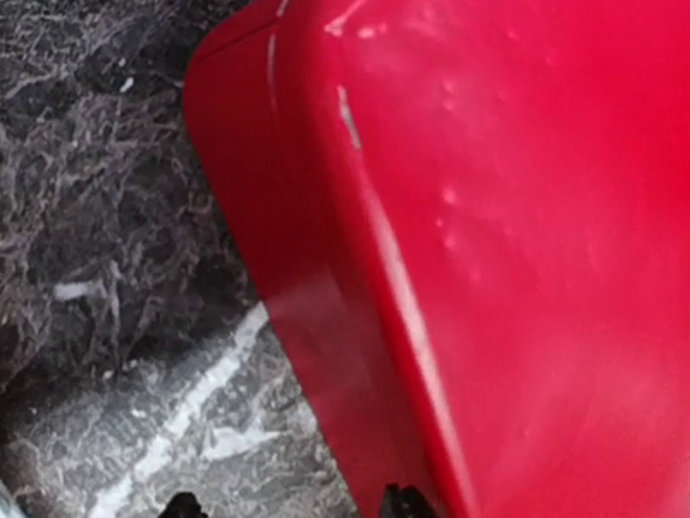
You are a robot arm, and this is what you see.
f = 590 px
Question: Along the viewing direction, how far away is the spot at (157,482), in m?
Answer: 0.13 m.

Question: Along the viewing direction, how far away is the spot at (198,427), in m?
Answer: 0.14 m.

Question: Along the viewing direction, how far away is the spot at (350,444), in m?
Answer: 0.14 m.

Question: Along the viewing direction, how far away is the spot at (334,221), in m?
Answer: 0.08 m.

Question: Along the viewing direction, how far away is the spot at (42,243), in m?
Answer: 0.11 m.

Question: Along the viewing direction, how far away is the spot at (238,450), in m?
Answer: 0.14 m.

